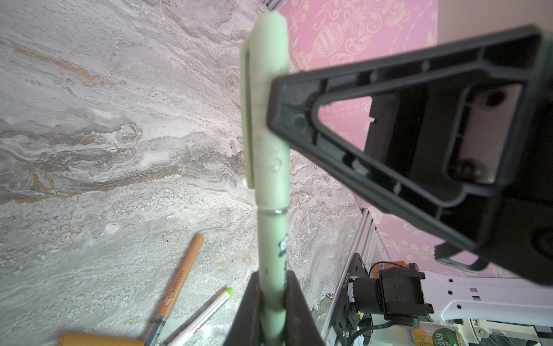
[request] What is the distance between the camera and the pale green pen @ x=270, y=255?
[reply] About 6.9 centimeters from the camera.
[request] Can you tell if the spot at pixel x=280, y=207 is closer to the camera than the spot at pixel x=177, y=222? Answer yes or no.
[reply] yes
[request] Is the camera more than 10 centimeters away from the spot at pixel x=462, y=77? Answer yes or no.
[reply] no
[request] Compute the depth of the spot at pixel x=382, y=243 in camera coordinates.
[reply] 69.0 centimeters or so.
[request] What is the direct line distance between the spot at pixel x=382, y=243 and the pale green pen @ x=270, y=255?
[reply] Approximately 76.2 centimeters.
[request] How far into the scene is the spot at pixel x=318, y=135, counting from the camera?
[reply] I'd say 6.0 centimeters.
